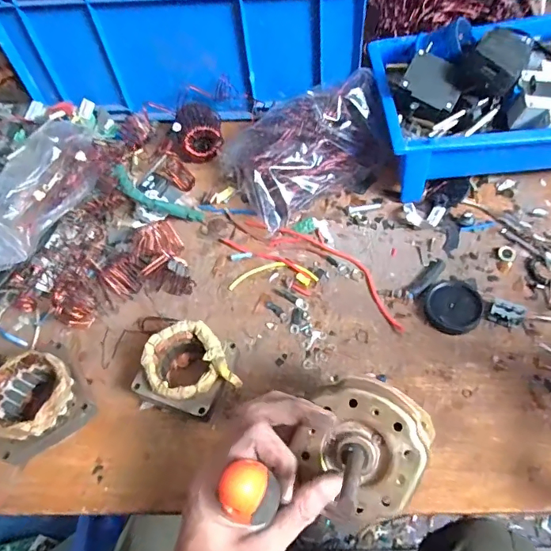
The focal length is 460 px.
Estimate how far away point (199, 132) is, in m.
0.57
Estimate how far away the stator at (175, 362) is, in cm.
40.7
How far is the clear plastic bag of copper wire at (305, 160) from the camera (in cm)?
55.0
